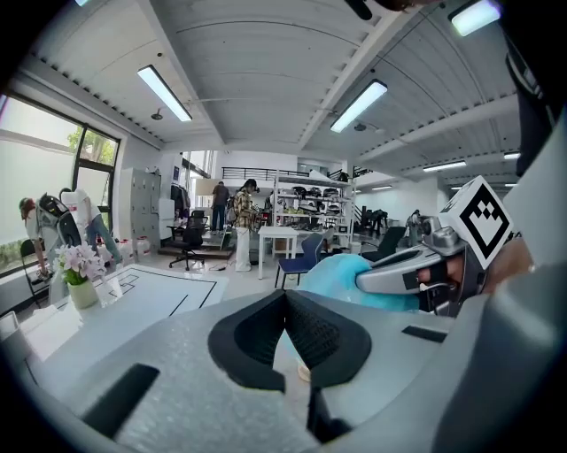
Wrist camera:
the point at <343, 136> → the point at <276, 203> length (m): 2.23
depth to the point at <205, 187> (m): 4.35
lens-to-point at <349, 125> distance (m): 2.20
camera range to the point at <197, 206> (m): 4.50
sensor-to-point at <343, 136> distance (m): 2.67
the point at <242, 263> z-depth (m): 2.25
spatial distance the point at <197, 206> to the point at <205, 187> (m): 0.81
the point at <336, 150> depth value (m): 3.41
